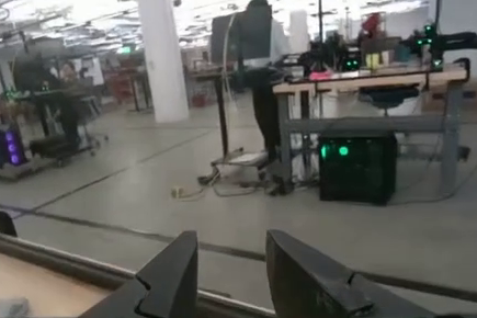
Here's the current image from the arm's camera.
Input: How much lateral travel brings the tool tip in line with the grey cloth at (7,307)? (Unit: centimetres) Leave out the unit. Count right as positive.
Output: -22.5
Input: Q: Based on the wrist camera image, which vertical direction must the end effector shift to point directly at the grey cloth at (7,307)?
Output: down
